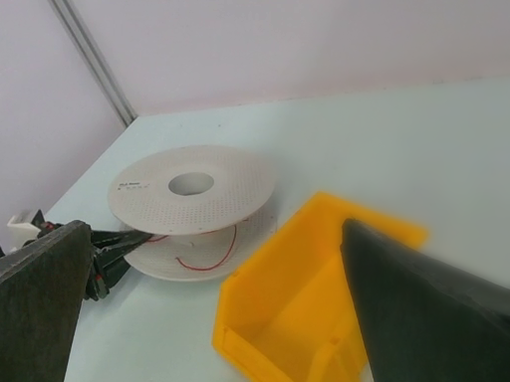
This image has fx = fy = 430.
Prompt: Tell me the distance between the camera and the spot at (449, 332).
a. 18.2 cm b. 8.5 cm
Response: b

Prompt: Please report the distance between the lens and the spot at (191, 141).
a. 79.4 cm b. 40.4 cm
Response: a

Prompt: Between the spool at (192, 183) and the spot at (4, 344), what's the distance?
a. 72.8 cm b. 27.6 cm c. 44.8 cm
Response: c

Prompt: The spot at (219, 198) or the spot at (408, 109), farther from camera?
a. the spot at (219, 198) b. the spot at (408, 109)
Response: b

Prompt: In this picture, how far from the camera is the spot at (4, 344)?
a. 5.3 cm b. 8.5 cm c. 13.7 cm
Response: b

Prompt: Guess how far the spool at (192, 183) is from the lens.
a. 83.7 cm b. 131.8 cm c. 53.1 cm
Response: c

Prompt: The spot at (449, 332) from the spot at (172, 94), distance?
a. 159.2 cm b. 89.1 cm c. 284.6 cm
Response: b

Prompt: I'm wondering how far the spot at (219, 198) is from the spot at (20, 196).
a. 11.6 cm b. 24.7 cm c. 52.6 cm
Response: c

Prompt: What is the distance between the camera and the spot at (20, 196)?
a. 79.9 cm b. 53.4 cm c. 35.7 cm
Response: a

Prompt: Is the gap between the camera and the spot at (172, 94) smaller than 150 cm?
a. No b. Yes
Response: b

